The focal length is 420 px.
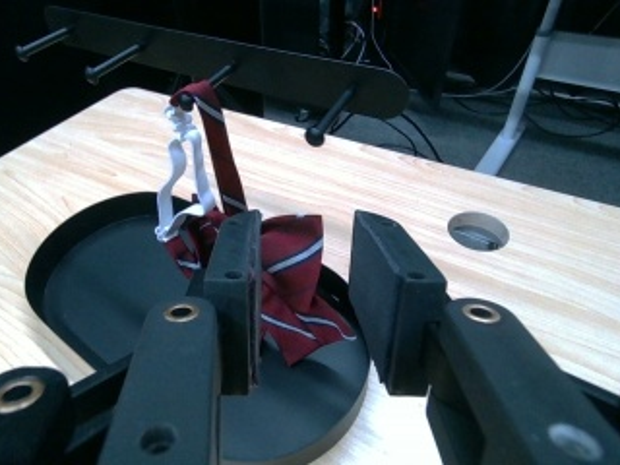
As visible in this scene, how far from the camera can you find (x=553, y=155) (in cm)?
159.2

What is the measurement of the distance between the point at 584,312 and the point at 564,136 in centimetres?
161.6

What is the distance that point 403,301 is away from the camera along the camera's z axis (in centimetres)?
7.8

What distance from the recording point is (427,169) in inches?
17.71

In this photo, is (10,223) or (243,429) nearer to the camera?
(243,429)

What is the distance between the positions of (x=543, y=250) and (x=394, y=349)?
331 mm

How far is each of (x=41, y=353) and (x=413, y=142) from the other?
1.54 m

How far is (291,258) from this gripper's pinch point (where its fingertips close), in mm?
124

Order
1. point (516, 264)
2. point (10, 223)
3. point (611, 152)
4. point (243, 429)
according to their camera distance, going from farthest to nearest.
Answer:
point (611, 152)
point (10, 223)
point (516, 264)
point (243, 429)

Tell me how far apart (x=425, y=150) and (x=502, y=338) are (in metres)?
1.65

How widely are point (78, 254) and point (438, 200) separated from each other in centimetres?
34.3

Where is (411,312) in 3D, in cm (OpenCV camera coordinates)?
(1.8, 1.5, 7.8)

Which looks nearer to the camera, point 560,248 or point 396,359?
point 396,359

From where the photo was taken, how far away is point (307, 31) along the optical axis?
4.750 ft

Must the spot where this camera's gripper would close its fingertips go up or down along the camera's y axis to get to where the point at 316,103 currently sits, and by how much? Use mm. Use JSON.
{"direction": "up", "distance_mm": 70}

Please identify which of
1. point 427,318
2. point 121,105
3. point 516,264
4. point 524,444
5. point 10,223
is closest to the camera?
point 524,444

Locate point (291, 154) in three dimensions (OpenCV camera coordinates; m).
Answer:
(-0.022, -0.089, 0.481)

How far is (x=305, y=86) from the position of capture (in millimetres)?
205

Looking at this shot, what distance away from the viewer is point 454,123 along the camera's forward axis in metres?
1.77

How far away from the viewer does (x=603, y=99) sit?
1793mm

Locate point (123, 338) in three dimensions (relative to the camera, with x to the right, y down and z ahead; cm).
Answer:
(-14.2, 8.0, 30.7)

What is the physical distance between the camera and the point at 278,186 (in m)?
0.44

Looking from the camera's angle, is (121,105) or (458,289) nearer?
(458,289)

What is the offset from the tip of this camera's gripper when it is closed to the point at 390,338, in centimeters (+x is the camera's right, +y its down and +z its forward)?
(1.6, 1.4, -3.1)

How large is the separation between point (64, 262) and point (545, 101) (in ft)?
6.64

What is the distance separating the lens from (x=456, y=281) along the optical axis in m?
0.34

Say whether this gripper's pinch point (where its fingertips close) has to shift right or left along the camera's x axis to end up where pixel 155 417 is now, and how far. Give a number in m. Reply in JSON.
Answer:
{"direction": "left", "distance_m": 0.017}
